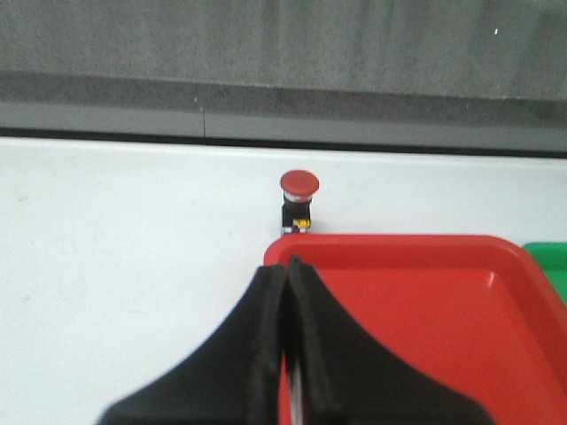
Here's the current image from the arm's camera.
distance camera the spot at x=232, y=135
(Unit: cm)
58.4 cm
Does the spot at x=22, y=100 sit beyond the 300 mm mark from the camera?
yep
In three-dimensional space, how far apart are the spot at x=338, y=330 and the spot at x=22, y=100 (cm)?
57.2 cm
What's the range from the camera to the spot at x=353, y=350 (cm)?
7.5 cm
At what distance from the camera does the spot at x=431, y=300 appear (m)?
0.415 m
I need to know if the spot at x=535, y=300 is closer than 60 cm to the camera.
yep
